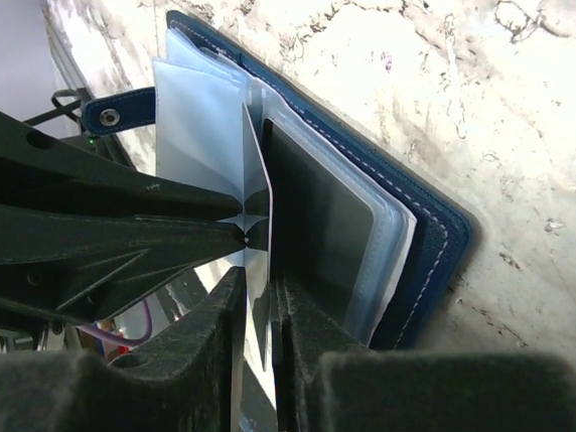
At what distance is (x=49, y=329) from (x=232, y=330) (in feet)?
0.391

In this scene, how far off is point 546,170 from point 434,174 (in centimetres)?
2.5

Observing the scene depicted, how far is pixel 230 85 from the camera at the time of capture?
0.522 ft

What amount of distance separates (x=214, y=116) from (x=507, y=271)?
0.401ft

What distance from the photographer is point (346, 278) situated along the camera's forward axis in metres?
0.126

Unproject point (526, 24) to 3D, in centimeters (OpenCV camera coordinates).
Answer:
(4.0, -3.2, 7.4)

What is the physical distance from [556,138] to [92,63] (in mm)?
412

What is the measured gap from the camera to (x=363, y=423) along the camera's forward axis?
0.030 m

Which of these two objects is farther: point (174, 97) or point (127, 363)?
point (174, 97)

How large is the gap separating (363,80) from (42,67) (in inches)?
25.55

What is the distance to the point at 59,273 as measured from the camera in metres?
0.172

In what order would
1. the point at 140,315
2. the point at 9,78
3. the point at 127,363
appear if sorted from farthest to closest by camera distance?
the point at 9,78, the point at 140,315, the point at 127,363

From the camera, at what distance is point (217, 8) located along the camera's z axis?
0.165 metres

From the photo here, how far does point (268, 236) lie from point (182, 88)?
74 mm

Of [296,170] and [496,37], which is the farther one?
[296,170]

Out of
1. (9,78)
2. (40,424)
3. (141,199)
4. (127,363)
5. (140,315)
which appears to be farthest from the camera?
(9,78)

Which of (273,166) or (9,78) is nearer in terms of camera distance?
(273,166)

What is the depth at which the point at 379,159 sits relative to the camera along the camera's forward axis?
0.360ft

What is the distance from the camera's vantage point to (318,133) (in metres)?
0.125

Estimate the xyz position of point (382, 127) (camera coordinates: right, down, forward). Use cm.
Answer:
(2.3, -2.2, 11.0)

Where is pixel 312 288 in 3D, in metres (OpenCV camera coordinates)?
(0.008, 0.024, 0.144)

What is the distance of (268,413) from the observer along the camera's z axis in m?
0.248

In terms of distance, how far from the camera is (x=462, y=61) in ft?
0.283
